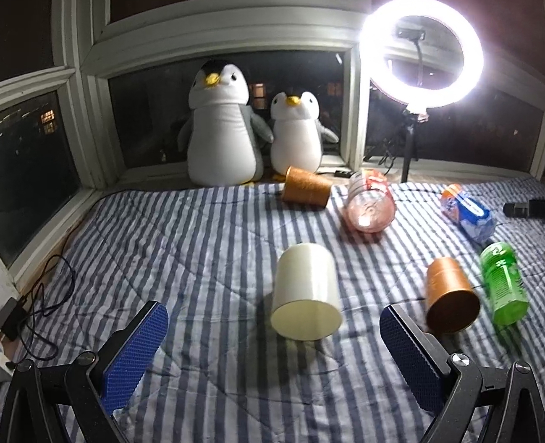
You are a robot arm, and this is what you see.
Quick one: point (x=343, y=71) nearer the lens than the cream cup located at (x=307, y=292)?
No

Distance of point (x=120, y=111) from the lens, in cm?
59.9 cm, roughly.

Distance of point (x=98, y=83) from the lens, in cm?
Roughly 51.1 cm from the viewpoint.

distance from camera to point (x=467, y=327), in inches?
Depth: 9.7 in.

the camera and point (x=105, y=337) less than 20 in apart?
Yes

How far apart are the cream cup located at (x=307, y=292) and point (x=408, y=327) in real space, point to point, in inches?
Looks like 6.2 in.

